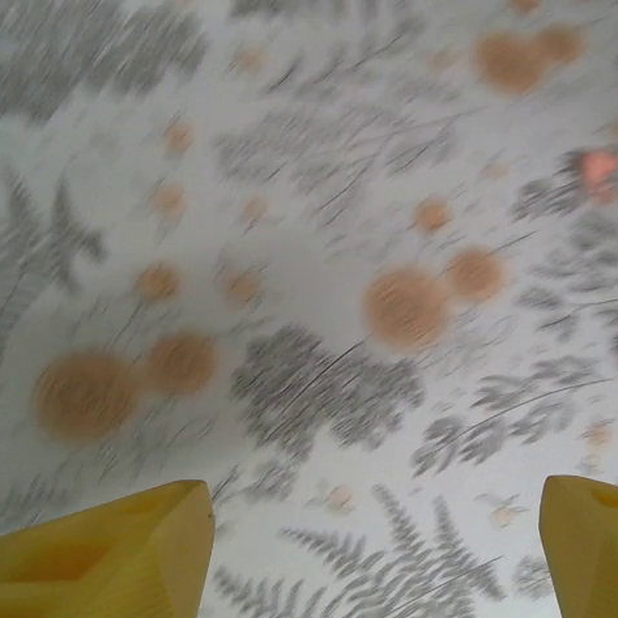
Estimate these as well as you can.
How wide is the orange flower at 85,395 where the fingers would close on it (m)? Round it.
0.04
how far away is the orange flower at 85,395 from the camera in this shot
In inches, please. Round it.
8
